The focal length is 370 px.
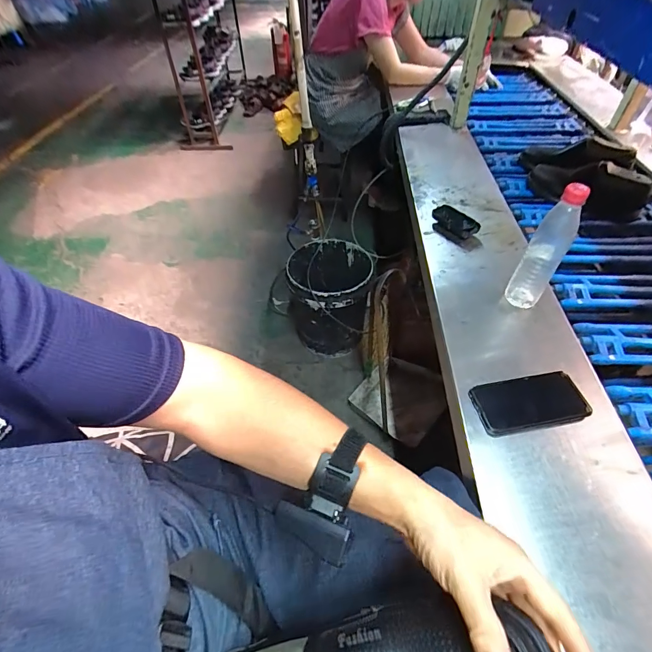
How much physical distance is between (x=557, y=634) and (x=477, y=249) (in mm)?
700

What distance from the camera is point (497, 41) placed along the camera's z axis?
2143 mm

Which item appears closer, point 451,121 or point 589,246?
point 589,246

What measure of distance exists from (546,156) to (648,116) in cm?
51.6

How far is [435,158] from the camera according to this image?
1116mm

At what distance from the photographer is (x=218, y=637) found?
0.314 m

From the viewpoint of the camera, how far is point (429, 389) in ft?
4.271

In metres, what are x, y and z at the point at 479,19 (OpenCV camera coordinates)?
(0.439, -0.875, 1.060)

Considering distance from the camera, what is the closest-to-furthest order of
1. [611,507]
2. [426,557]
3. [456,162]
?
[426,557]
[611,507]
[456,162]

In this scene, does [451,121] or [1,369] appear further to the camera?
[451,121]

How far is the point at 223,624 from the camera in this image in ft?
1.064

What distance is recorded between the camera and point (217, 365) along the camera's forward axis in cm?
33.0

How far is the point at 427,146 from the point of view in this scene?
1.170 meters

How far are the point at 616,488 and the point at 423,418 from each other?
0.807 metres

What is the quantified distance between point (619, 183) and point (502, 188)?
0.271 metres

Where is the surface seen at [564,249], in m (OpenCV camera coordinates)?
(0.389, -0.125, 0.594)

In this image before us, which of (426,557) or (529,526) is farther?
(529,526)

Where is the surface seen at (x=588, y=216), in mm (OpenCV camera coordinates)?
(688, -286, 954)

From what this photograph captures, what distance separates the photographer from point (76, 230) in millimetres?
2346

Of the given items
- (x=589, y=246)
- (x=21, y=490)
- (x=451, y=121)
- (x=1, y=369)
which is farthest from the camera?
(x=451, y=121)

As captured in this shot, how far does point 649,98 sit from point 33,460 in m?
1.815

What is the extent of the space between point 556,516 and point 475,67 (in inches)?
49.85

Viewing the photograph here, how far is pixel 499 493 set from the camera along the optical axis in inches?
18.36
